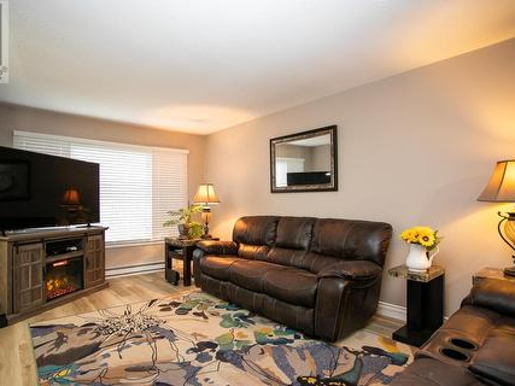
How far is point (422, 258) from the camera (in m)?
2.502
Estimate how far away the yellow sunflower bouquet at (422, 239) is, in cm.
244.9
